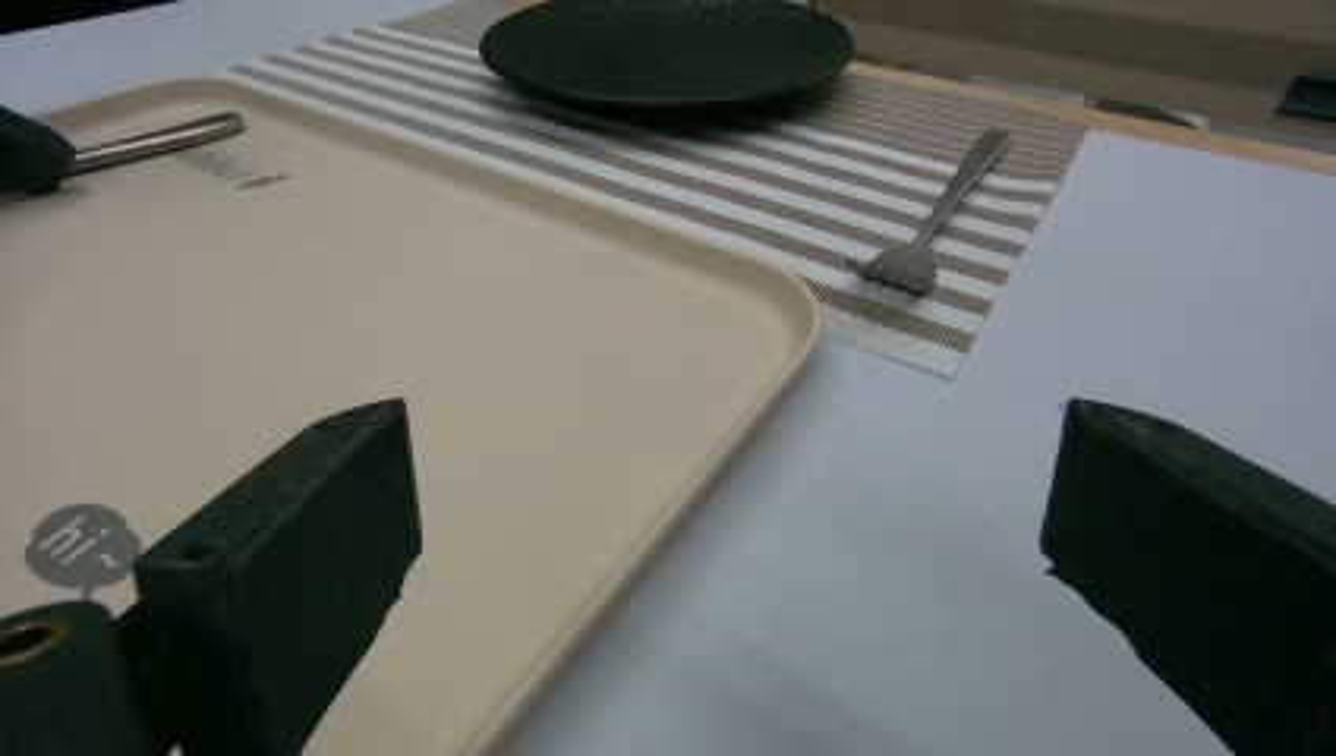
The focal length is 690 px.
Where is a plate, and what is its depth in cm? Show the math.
Position in the image: (616, 55)
Opposite edges: (483, 55), (852, 55)
Size in the image = 852 − 483 = 369 px
Physical size ≈ 19.6 cm
Depth = focal length × physical size ÷ size in the image = 690 × 19.6 ÷ 369 = 36.7 cm
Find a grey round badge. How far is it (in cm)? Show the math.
Position in the image: (80, 552)
Opposite edges: (63, 588), (103, 509)
Size in the image = √((103 − 63)² + (588 − 509)²) = 89 px
Physical size ≈ 2.0 cm
Depth = focal length × physical size ÷ size in the image = 690 × 2.0 ÷ 89 = 15.5 cm
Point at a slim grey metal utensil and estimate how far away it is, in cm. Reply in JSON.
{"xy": [902, 269], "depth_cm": 24.6}
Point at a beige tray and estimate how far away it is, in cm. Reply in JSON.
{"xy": [587, 344], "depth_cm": 21.5}
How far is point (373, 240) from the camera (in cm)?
26.0
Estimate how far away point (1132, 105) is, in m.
1.198
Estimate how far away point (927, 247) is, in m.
0.261
